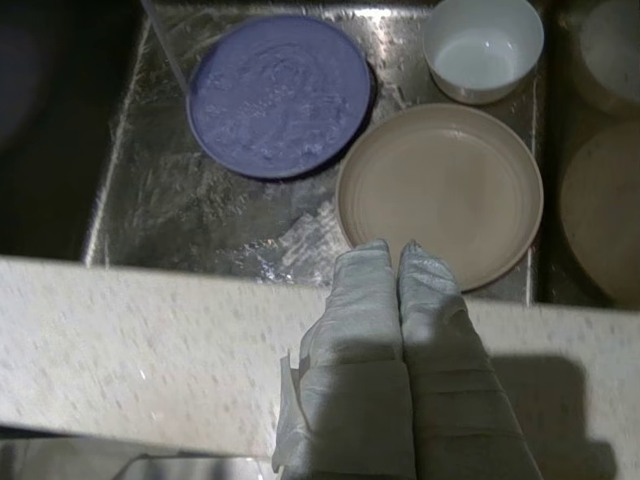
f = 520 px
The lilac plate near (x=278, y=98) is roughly 7.8 inches across.
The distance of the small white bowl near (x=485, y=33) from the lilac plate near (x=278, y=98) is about 9.2 inches.
